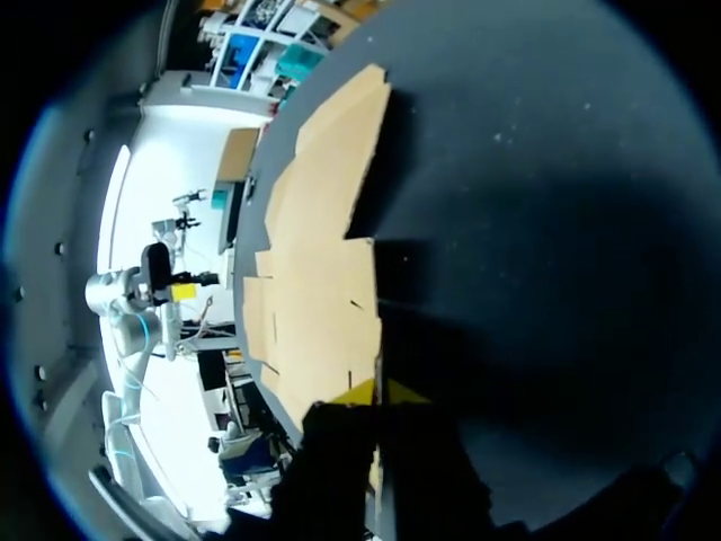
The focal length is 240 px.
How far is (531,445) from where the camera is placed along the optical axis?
0.071 metres

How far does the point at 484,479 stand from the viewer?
0.276 feet

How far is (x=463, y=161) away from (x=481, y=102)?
4.1cm

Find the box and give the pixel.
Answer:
[317, 283]

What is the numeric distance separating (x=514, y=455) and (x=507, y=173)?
0.427 ft

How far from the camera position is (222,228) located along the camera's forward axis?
1447 mm

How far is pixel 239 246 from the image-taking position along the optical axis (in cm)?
62.1

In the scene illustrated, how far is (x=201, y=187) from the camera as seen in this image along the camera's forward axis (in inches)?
87.36

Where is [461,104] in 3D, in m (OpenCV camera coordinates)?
(0.048, -0.106, 0.097)

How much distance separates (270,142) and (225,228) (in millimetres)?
1025

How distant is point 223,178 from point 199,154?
7.250 feet

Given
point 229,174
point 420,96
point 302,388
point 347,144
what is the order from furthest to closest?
point 229,174, point 302,388, point 347,144, point 420,96

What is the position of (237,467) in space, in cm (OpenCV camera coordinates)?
(-150.4, 190.4, 165.4)

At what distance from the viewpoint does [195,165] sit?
209.9 cm

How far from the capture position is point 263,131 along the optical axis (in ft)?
8.861

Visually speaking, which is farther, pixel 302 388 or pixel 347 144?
pixel 302 388

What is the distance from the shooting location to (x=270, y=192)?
37.2 cm

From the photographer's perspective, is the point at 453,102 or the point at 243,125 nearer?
the point at 453,102
